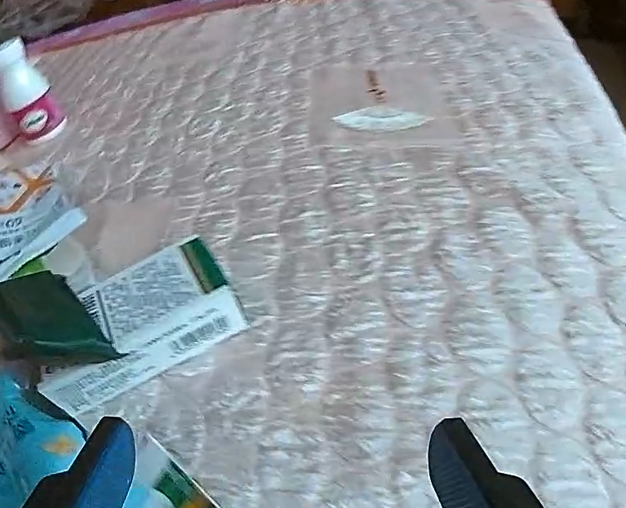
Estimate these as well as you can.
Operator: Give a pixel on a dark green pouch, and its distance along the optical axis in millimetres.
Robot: <42, 318>, 205mm
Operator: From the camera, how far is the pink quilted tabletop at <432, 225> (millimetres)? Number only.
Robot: 273
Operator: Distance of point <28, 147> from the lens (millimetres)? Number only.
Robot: 445
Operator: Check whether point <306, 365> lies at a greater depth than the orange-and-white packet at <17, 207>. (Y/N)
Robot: N.
